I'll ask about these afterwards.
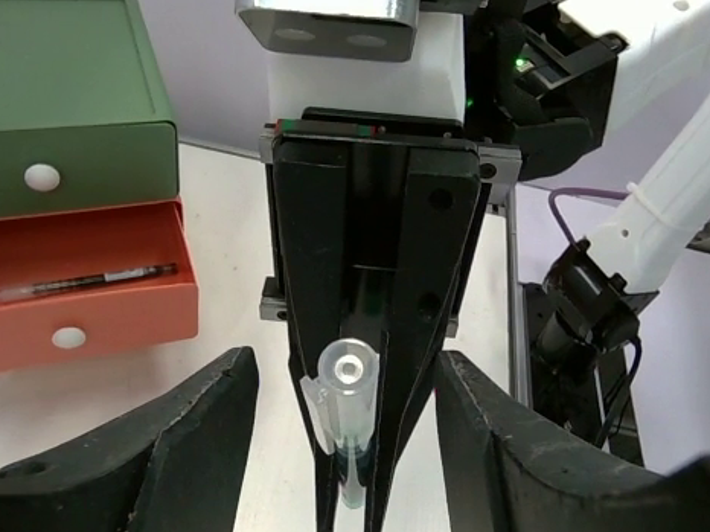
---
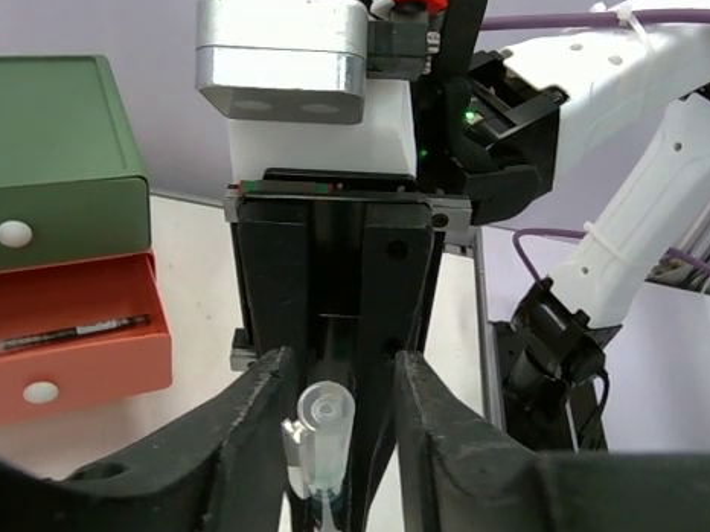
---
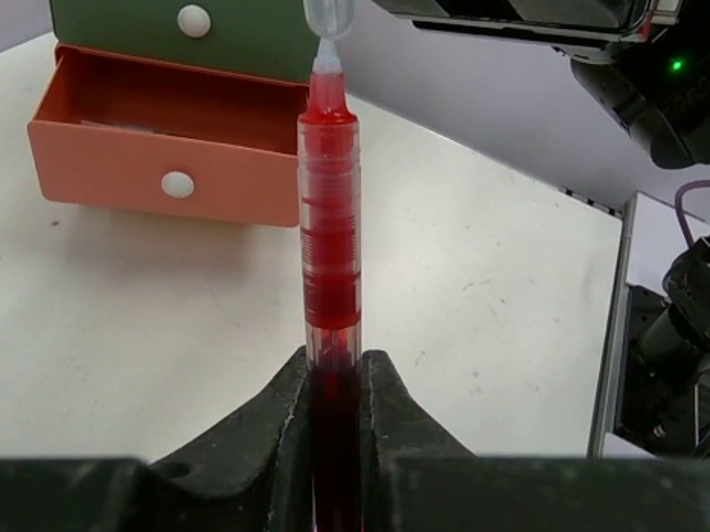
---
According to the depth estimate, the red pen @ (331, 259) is 10cm from the camera.
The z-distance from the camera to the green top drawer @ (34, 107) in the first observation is 41cm.
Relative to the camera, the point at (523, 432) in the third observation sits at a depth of 47cm.
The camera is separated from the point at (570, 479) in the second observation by 4cm.
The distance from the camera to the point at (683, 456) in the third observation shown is 48cm.
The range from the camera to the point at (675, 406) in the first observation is 60cm.
